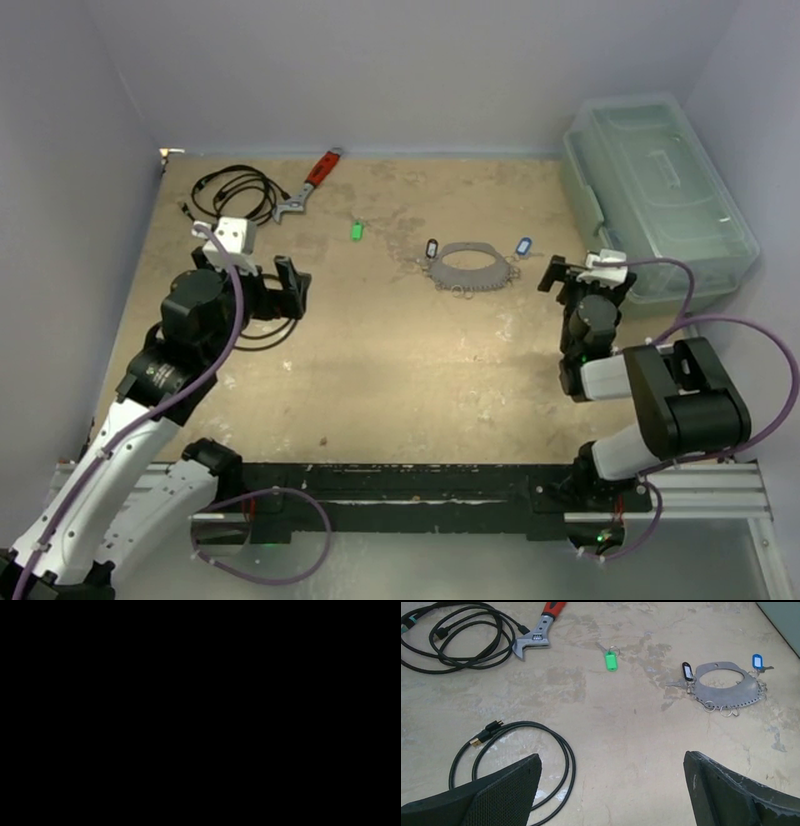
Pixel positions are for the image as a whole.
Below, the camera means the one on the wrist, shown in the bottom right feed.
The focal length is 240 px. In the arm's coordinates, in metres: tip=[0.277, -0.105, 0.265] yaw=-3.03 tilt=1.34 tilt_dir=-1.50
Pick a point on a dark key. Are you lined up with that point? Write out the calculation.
Dark key: pixel (687, 671)
Where the gripper would land if it went straight down: (595, 808)
Offset right in the image ≈ 0.179 m
Offset up in the image ≈ 0.280 m
Image right, in the arm's axes = (cos(yaw), sin(yaw)) = (cos(-3.03), sin(-3.03)) = (-0.994, -0.111)
Image up, in the arm's axes = (-sin(yaw), cos(yaw)) = (0.111, -0.994)
Move = offset right × image right + offset up × image up = 0.179 × (-0.994, -0.111) + 0.280 × (0.111, -0.994) = (-0.147, -0.298) m
Goal = tip + move = (0.277, -0.105) + (-0.147, -0.298) = (0.130, -0.403) m
Length of the move = √((-0.147)² + (-0.298)²) = 0.332 m
Lined up (within 0.02 m)? 0.332 ≥ 0.02, so no
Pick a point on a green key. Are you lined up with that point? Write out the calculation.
Green key: pixel (612, 662)
Where the gripper would land if it went straight down: (595, 808)
Offset right in the image ≈ 0.015 m
Offset up in the image ≈ 0.279 m
Image right, in the arm's axes = (cos(yaw), sin(yaw)) = (cos(-3.03), sin(-3.03)) = (-0.994, -0.111)
Image up, in the arm's axes = (-sin(yaw), cos(yaw)) = (0.111, -0.994)
Move = offset right × image right + offset up × image up = 0.015 × (-0.994, -0.111) + 0.279 × (0.111, -0.994) = (0.016, -0.279) m
Goal = tip + move = (0.277, -0.105) + (0.016, -0.279) = (0.293, -0.384) m
Length of the move = √(0.016² + (-0.279)²) = 0.279 m
Lined up (within 0.02 m)? 0.279 ≥ 0.02, so no
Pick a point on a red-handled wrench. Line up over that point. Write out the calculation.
Red-handled wrench: pixel (545, 622)
Where the gripper would land if it went straight down: (595, 808)
Offset right in the image ≈ -0.128 m
Offset up in the image ≈ 0.359 m
Image right, in the arm's axes = (cos(yaw), sin(yaw)) = (cos(-3.03), sin(-3.03)) = (-0.994, -0.111)
Image up, in the arm's axes = (-sin(yaw), cos(yaw)) = (0.111, -0.994)
Move = offset right × image right + offset up × image up = -0.128 × (-0.994, -0.111) + 0.359 × (0.111, -0.994) = (0.167, -0.343) m
Goal = tip + move = (0.277, -0.105) + (0.167, -0.343) = (0.444, -0.448) m
Length of the move = √(0.167² + (-0.343)²) = 0.381 m
Lined up before the move (within 0.02 m)? 0.381 ≥ 0.02, so no
